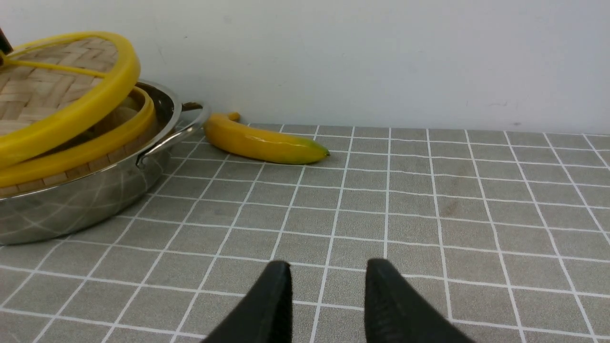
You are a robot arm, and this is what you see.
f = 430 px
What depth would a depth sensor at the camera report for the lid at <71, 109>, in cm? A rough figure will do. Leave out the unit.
36
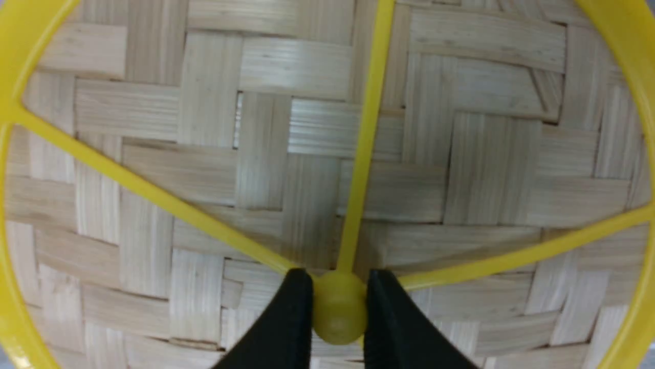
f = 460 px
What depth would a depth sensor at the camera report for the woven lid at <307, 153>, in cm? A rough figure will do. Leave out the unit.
13
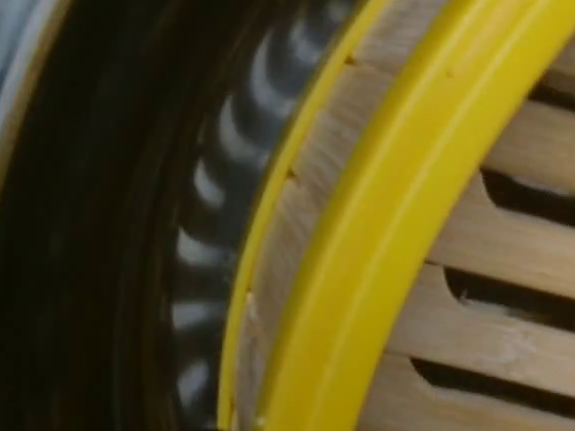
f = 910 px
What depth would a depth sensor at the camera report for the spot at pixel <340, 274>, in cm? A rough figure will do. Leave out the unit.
7
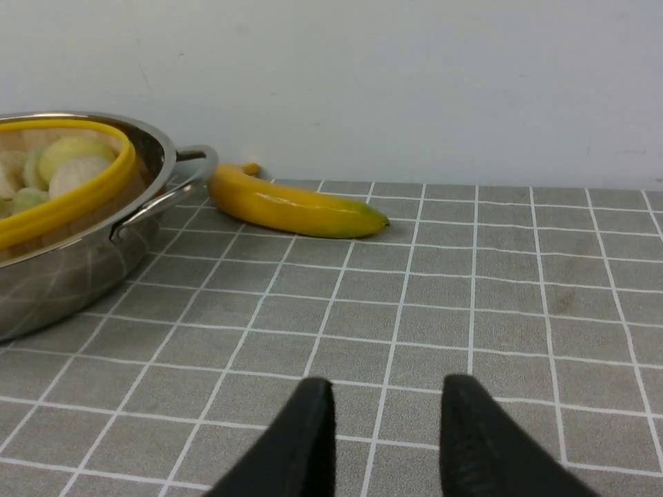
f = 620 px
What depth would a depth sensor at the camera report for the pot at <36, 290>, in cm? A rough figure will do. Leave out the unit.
39
